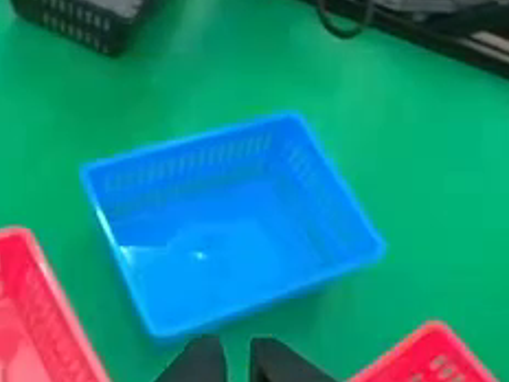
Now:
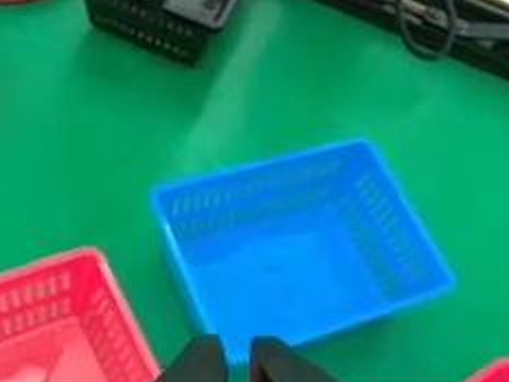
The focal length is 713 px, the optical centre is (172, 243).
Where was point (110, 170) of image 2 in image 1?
[44, 152]
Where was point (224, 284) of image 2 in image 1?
[160, 260]
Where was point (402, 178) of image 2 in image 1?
[337, 152]
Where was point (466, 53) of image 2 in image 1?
[395, 27]
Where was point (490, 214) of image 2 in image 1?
[423, 183]
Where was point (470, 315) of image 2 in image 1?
[404, 282]
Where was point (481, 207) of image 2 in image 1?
[414, 177]
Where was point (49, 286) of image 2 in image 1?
out of view
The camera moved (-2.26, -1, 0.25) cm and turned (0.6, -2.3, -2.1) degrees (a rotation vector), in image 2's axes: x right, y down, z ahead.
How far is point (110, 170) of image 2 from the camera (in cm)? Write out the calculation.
Match in image 1: (44, 152)
Lens distortion: small
Corrected for the turn = (44, 152) rotated by (-0.6, 2.3, 2.1) degrees = (77, 156)
Shift in x = 77 - 110 = -33 px
Pixels from centre = 77 - 172 = -95 px
Depth = (focal length · move right - pixels from centre · move ahead) / shift = (713 · (-2.26) - (-95) · 0.25) / (-33) = (-1611.38 - (-23.75)) / (-33) = -1587.63 / (-33) = 48.1 cm
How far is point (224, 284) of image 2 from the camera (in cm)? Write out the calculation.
Match in image 1: (160, 260)
Lens distortion: small
Corrected for the turn = (160, 260) rotated by (-0.6, 2.3, 2.1) degrees = (188, 268)
Shift in x = 188 - 224 = -36 px
Pixels from centre = 188 - 172 = 16 px
Depth = (focal length · move right - pixels from centre · move ahead) / shift = (713 · (-2.26) - 16 · 0.25) / (-36) = (-1611.38 - 4) / (-36) = -1615.38 / (-36) = 44.9 cm
